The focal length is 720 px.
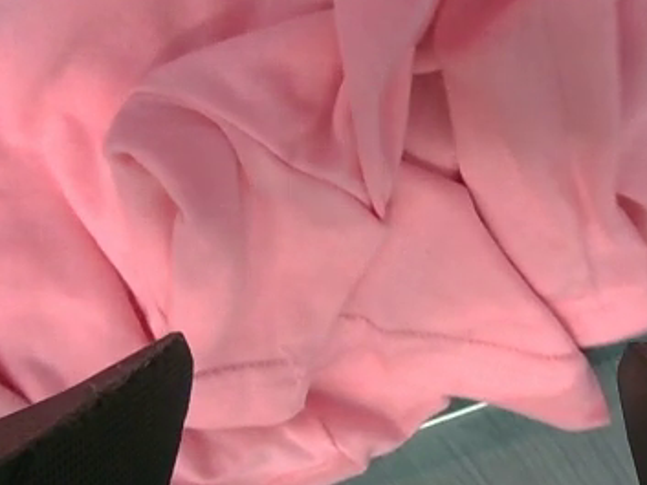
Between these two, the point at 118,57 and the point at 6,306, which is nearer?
the point at 118,57

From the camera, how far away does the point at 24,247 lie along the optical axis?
18.4cm

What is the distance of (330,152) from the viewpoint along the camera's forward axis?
15.2 centimetres

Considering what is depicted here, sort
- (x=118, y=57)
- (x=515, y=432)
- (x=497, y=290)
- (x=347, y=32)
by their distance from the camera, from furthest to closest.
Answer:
(x=515, y=432) > (x=497, y=290) > (x=118, y=57) > (x=347, y=32)

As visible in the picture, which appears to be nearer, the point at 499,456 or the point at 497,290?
the point at 497,290

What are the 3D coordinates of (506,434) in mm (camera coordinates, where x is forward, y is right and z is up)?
(232, 61, -64)

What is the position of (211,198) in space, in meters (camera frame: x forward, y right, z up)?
(0.151, -0.022, 0.009)

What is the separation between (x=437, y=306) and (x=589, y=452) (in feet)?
0.294

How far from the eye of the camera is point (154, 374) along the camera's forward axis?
13.5 cm

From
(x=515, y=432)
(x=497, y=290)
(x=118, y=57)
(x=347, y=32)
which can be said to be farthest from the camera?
(x=515, y=432)

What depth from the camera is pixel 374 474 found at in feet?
0.825

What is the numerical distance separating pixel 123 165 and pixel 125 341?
62mm

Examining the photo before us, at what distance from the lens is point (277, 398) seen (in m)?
0.200

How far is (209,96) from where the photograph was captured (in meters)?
0.147

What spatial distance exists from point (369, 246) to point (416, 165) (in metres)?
0.022

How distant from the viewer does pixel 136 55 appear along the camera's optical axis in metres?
0.158

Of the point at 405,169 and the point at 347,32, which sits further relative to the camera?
the point at 405,169

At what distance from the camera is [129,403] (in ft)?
0.403

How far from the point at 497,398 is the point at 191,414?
86 mm

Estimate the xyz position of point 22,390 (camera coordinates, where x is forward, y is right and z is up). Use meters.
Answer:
(0.194, -0.076, -0.038)

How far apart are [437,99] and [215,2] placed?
49 mm

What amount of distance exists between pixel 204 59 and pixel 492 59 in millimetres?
57

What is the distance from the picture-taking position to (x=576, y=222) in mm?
163
